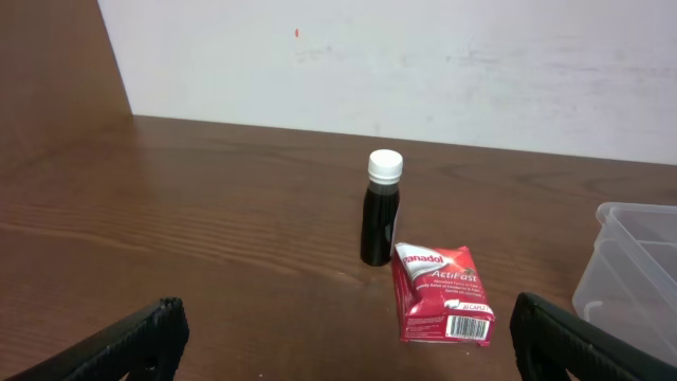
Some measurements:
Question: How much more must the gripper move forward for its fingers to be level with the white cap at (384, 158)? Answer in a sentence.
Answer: Ignoring sideways offset, the white cap at (384, 158) is ahead of the fingertips along the gripper's axis by 0.213 meters.

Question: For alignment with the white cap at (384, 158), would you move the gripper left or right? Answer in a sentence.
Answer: With respect to the fingers, the white cap at (384, 158) is located on the right.

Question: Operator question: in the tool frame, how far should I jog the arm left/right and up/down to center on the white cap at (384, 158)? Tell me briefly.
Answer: Move 0.038 meters to the right and 0.034 meters down.

